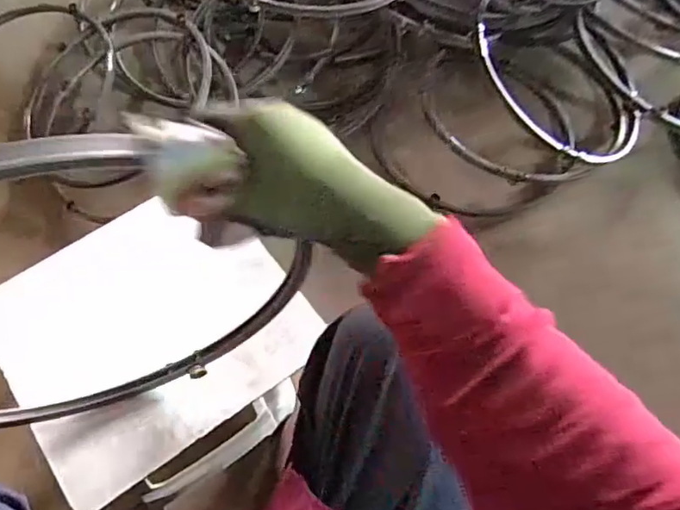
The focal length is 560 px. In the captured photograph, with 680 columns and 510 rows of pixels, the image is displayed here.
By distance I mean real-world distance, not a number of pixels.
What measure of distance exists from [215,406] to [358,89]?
2.527ft

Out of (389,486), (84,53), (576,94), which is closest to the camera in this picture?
(389,486)

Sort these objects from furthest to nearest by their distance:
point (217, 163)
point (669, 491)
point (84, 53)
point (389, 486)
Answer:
1. point (84, 53)
2. point (389, 486)
3. point (217, 163)
4. point (669, 491)

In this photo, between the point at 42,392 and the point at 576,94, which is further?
the point at 576,94

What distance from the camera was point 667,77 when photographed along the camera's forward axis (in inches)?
47.90

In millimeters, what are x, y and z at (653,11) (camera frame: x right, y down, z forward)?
(633, -501, 1263)

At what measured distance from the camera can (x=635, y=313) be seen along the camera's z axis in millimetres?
1336

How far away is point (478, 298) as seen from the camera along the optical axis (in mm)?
276

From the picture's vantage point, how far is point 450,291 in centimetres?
28.0

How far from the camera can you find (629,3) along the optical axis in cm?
128.1

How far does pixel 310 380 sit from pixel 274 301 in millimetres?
84

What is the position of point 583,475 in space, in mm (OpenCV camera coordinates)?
(104, 97, 264)

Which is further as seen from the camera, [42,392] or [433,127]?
[433,127]

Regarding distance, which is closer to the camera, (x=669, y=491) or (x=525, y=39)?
(x=669, y=491)

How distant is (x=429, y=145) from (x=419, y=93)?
102mm

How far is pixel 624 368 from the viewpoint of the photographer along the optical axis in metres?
1.387

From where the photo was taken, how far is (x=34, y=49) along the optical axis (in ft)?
3.652

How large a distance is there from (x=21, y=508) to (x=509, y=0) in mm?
1238

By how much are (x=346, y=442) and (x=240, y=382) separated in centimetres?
18.1

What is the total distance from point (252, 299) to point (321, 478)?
0.762ft

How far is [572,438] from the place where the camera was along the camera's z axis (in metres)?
0.266

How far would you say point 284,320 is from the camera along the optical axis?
0.655 metres

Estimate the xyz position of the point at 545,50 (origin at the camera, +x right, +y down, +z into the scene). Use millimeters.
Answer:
(413, -422, 1233)
